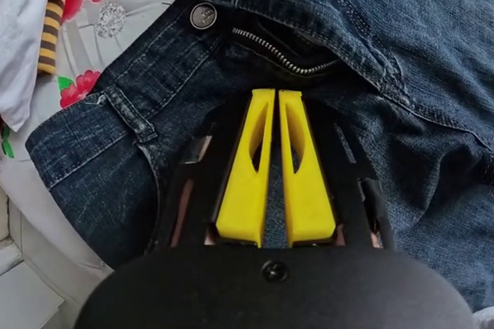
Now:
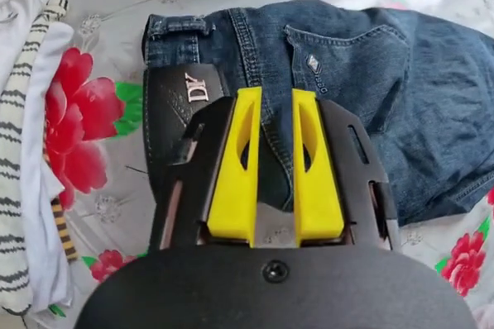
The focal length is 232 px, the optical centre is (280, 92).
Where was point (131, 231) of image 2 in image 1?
[125, 48]
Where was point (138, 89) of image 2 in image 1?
out of view
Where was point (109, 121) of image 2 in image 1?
out of view
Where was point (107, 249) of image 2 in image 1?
[89, 69]
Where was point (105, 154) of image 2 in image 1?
out of view
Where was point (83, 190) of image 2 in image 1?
out of view
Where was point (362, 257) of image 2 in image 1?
on the gripper
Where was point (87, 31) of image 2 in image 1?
out of view
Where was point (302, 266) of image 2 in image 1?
on the gripper
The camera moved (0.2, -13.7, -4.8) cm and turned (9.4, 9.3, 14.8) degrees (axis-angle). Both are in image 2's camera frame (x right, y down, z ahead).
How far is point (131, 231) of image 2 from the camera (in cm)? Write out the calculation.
Same point in image 1: (125, 48)
Lens distortion: too large to triangulate
Estimated depth ≈ 21.5 cm
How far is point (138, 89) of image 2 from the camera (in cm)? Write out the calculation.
Same point in image 1: out of view, so can't triangulate
Estimated depth ≈ 26.7 cm
